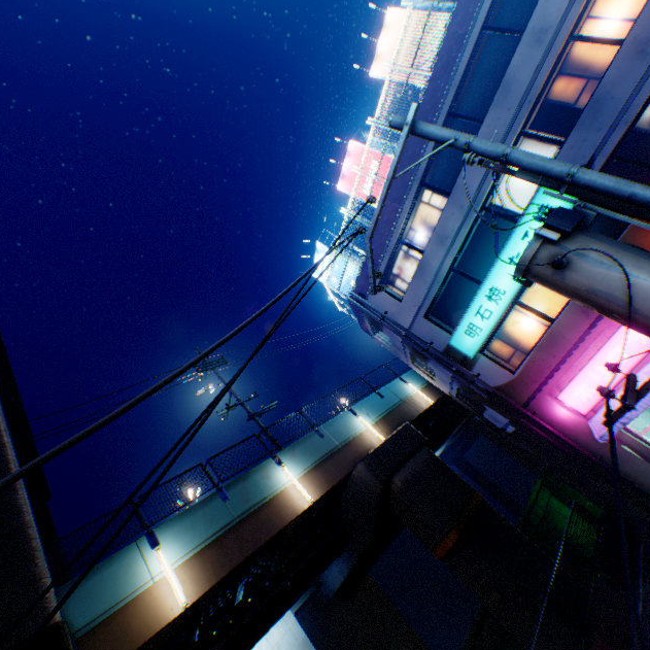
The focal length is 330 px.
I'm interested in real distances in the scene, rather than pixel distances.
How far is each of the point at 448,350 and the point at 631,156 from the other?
9.26 meters

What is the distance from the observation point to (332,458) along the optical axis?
48.7ft

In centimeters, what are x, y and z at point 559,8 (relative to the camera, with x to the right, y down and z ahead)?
(751, -1008, 1053)

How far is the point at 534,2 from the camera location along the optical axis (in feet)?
37.4

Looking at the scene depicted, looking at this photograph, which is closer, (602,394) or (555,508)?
(602,394)

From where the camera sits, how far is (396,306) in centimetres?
1716

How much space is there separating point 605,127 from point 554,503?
107 feet

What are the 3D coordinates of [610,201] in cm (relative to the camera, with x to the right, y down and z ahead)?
(333, -144, 384)

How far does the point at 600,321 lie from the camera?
11.5m

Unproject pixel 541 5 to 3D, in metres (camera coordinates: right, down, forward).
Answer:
(7.10, -10.45, 10.82)

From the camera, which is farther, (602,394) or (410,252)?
(410,252)

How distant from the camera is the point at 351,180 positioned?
19.5 meters

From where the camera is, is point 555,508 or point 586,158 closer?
point 586,158

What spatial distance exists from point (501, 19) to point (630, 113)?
5.99m

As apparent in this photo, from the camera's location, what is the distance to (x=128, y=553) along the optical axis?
10.1 m

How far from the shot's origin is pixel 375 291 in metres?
6.10

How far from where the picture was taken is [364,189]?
1900 centimetres

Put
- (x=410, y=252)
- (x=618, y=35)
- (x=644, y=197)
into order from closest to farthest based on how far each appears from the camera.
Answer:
(x=644, y=197) < (x=618, y=35) < (x=410, y=252)

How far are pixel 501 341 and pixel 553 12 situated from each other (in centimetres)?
1147

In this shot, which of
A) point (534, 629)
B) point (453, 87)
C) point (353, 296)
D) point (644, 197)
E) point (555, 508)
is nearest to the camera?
point (644, 197)

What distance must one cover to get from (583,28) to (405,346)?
13384mm

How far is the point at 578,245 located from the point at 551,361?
1105cm

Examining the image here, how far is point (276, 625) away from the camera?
53.8 feet
